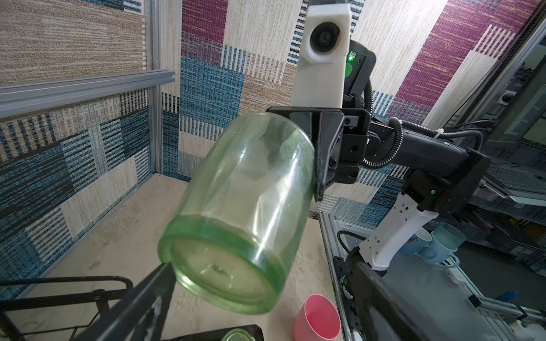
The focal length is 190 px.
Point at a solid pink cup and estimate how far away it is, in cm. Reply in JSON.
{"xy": [317, 304], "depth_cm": 44.3}
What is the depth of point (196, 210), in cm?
8.2
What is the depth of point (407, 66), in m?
0.564
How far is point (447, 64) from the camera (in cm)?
55.6
